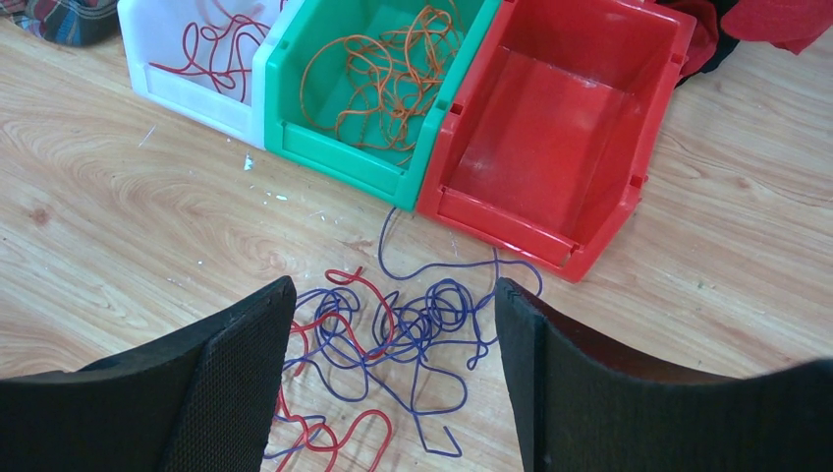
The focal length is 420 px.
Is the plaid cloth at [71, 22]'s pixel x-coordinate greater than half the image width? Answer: No
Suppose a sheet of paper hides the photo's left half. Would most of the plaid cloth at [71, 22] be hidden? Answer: Yes
